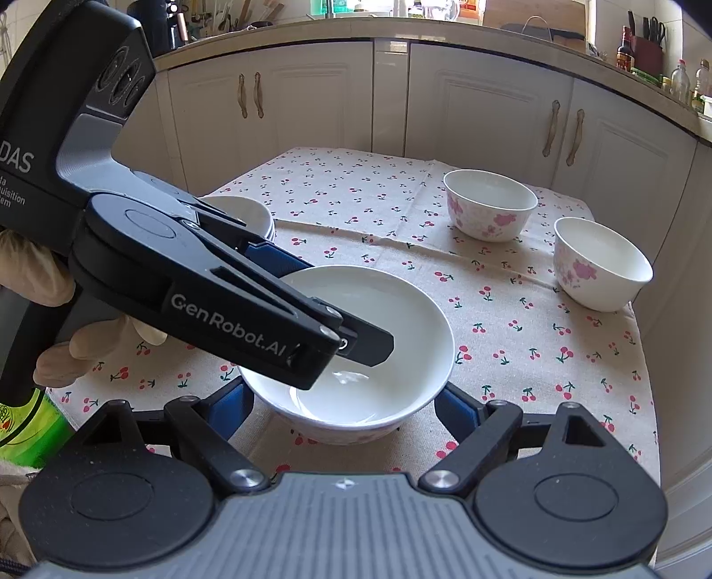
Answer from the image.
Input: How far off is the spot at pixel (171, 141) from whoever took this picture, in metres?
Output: approximately 1.029 metres
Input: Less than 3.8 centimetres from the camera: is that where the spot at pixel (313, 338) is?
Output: no
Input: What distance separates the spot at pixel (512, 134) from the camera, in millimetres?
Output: approximately 627 millimetres
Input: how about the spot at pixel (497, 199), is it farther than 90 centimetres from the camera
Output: no
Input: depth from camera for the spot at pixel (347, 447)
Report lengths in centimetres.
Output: approximately 17.4 centimetres
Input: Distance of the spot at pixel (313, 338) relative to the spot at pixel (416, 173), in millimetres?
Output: approximately 469 millimetres
